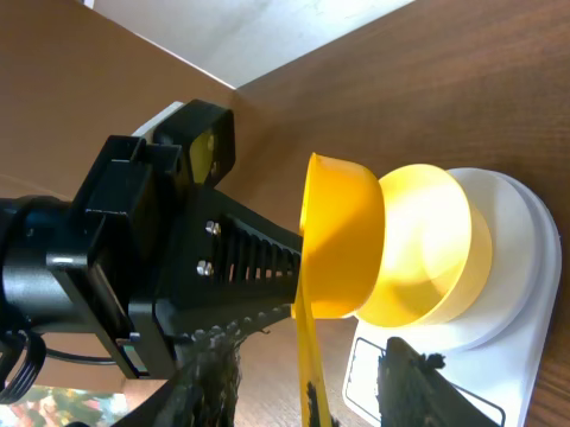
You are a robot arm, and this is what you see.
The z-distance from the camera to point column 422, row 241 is 29.8 centimetres.
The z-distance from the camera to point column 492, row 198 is 26.3 centimetres.
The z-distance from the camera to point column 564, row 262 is 24.5 centimetres.
